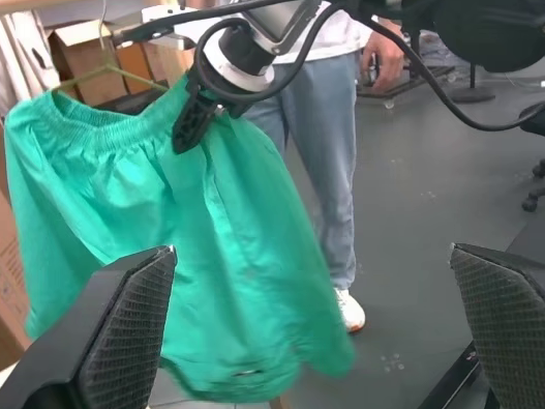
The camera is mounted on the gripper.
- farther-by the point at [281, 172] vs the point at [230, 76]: 0.053 m.
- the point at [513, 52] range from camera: 0.258 m.
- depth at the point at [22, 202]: 0.381 m.
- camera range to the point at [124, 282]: 0.078 m.
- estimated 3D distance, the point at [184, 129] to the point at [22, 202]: 0.166 m.
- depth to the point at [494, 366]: 0.085 m.
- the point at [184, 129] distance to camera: 0.375 m.
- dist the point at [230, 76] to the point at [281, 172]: 0.101 m.
